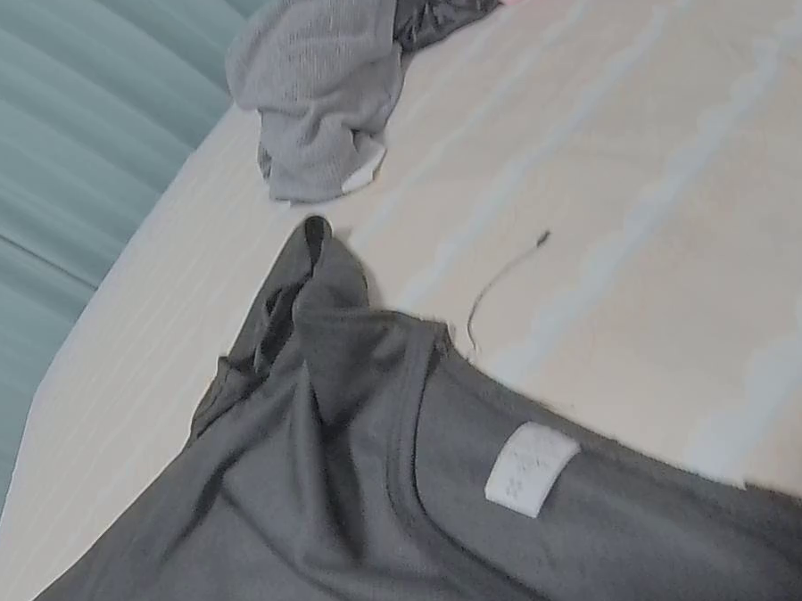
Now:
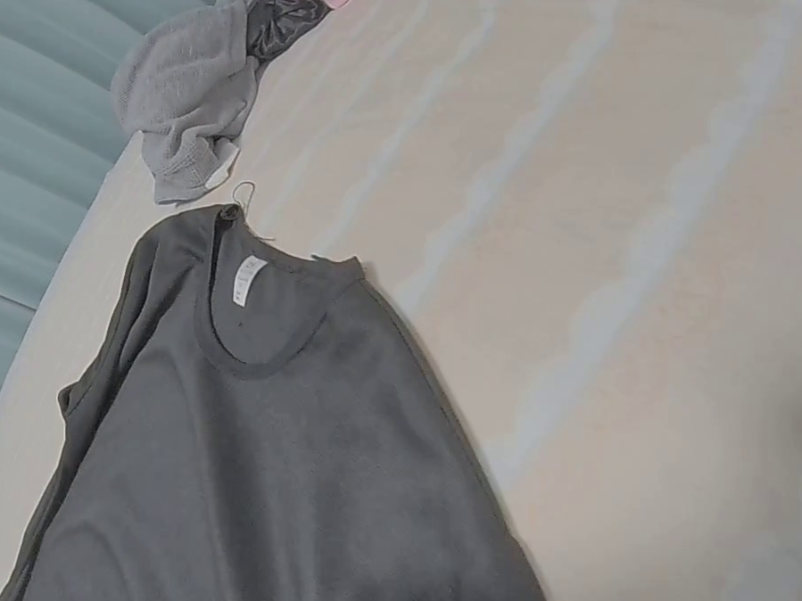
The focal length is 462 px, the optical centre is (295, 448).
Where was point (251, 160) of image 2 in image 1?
[412, 164]
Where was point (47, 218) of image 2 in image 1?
[116, 195]
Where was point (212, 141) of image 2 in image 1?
[353, 133]
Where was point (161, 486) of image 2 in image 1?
[276, 588]
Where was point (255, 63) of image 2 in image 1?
[400, 51]
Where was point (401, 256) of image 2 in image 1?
[705, 370]
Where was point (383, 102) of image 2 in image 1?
[628, 130]
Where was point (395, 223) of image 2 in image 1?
[689, 315]
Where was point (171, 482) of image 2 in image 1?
[295, 591]
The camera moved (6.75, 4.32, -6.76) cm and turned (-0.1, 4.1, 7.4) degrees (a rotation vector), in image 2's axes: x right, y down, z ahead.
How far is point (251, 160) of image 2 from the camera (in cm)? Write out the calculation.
Match in image 1: (412, 164)
Lens distortion: too large to triangulate
Depth by eye ≈ 34.1 cm
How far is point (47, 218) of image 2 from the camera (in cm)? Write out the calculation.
Match in image 1: (116, 195)
Lens distortion: too large to triangulate
Depth by eye ≈ 133.0 cm
